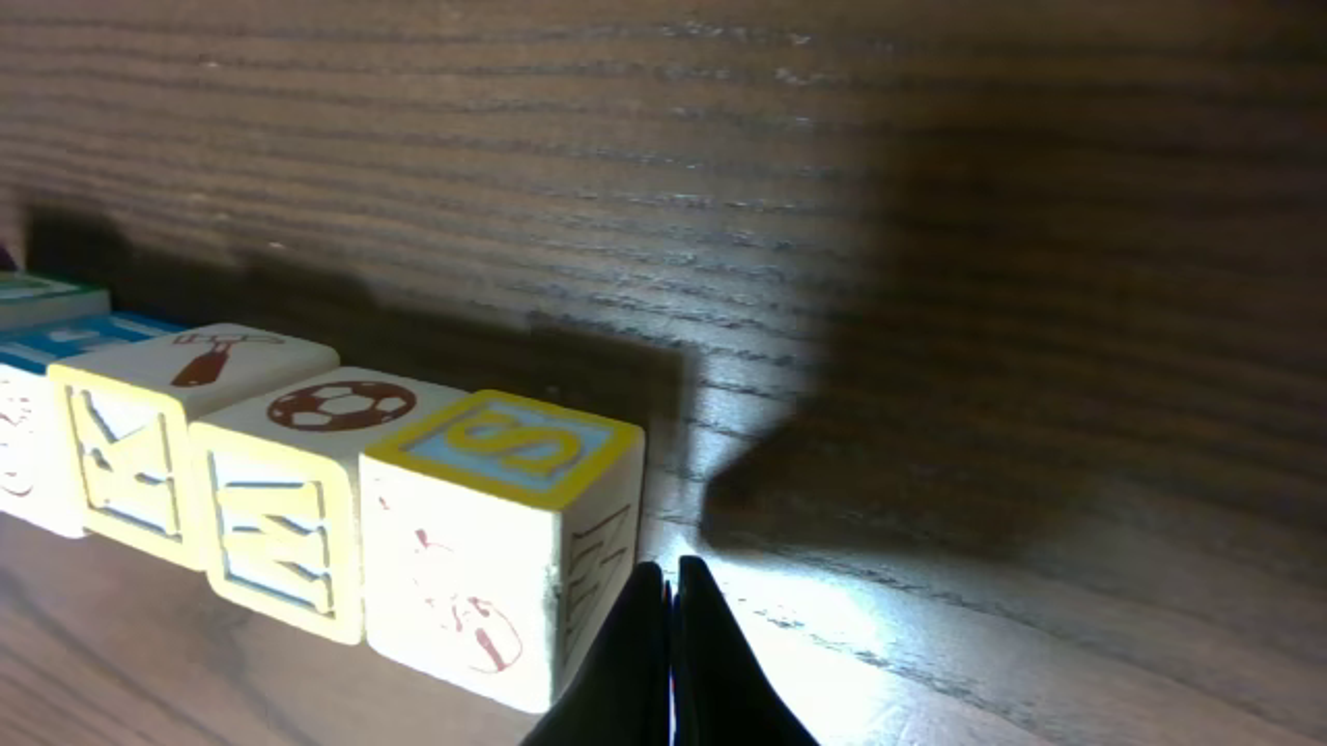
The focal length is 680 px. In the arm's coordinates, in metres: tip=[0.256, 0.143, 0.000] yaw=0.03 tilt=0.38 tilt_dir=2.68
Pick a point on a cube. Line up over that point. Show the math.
Cube: pixel (500, 504)
Spot straight below the gripper: (686, 566)
Error right in the image ≈ -0.013 m
Error up in the image ≈ 0.023 m
Image right, in the arm's axes = (cos(yaw), sin(yaw)) = (cos(0.03), sin(0.03)) = (1.000, 0.030)
Image up, in the arm's axes = (-sin(yaw), cos(yaw)) = (-0.030, 1.000)
Move = error right · image right + error up · image up = -0.013 · (1.000, 0.030) + 0.023 · (-0.030, 1.000) = (-0.014, 0.023) m
Goal = tip + move = (0.256, 0.143) + (-0.014, 0.023) = (0.242, 0.166) m
Distance to move = √((-0.014)² + 0.023²) = 0.027 m
Already lined up (within 0.02 m)? 0.027 ≥ 0.02, so no
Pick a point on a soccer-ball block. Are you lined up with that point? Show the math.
Soccer-ball block: pixel (278, 446)
Spot straight below the gripper: (686, 566)
Error right in the image ≈ -0.048 m
Error up in the image ≈ 0.025 m
Image right, in the arm's axes = (cos(yaw), sin(yaw)) = (cos(0.03), sin(0.03)) = (1.000, 0.030)
Image up, in the arm's axes = (-sin(yaw), cos(yaw)) = (-0.030, 1.000)
Move = error right · image right + error up · image up = -0.048 · (1.000, 0.030) + 0.025 · (-0.030, 1.000) = (-0.049, 0.024) m
Goal = tip + move = (0.256, 0.143) + (-0.049, 0.024) = (0.207, 0.167) m
Distance to move = √((-0.049)² + 0.024²) = 0.055 m
Lined up (within 0.02 m)? 0.055 ≥ 0.02, so no
